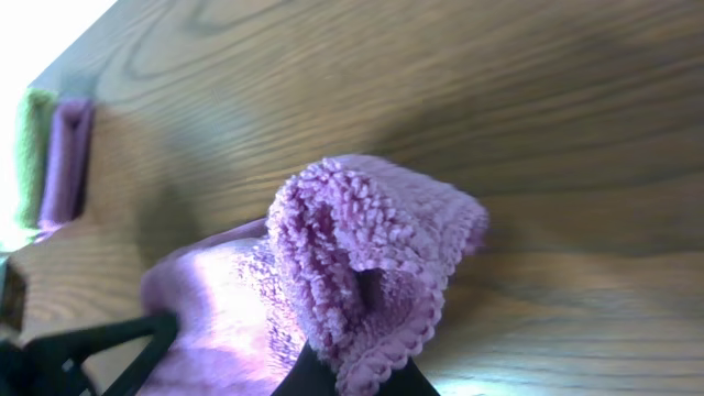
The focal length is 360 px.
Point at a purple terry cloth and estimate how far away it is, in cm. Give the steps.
Location: (72, 122)
Opposite edges: (56, 230), (76, 99)
Apparent size = √((76 - 56)² + (230 - 99)²) = 133 px
True size ≈ 14.7 cm
Depth = focal length · true size / apparent size = 360 · 14.7 / 133 = 39.8 cm
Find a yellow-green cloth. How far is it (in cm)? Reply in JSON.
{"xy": [23, 157], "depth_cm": 36.0}
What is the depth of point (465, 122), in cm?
16.5
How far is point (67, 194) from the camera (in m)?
0.38
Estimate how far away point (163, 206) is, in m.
0.30
